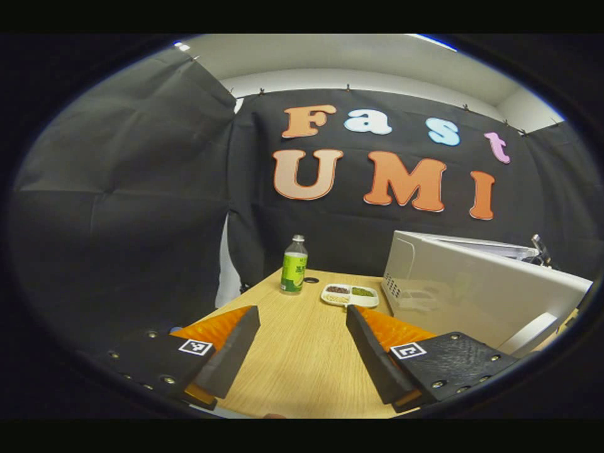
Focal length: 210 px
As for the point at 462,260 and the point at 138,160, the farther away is the point at 138,160.
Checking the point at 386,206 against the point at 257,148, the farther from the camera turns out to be the point at 257,148.
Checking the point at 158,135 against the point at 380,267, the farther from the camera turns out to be the point at 380,267.
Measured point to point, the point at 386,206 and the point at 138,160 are 1.020 metres apart.
